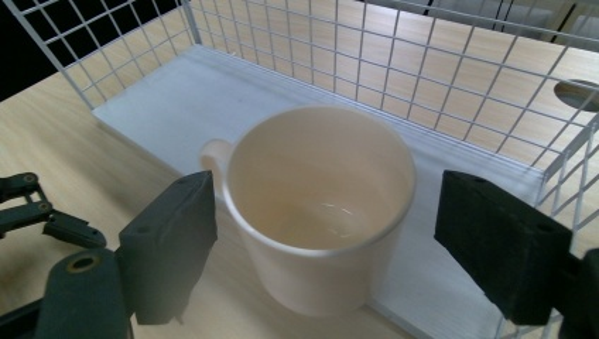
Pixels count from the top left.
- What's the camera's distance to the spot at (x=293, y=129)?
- roughly 16.2 cm
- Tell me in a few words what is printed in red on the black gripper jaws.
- Nothing; the jaws are plain black.
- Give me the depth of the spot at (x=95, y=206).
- roughly 26.3 cm
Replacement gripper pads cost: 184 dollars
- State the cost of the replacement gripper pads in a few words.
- 184 dollars
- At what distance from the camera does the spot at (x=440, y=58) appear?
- roughly 35.1 cm
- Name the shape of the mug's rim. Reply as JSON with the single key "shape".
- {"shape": "round"}
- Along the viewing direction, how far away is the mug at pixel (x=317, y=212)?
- roughly 21.2 cm
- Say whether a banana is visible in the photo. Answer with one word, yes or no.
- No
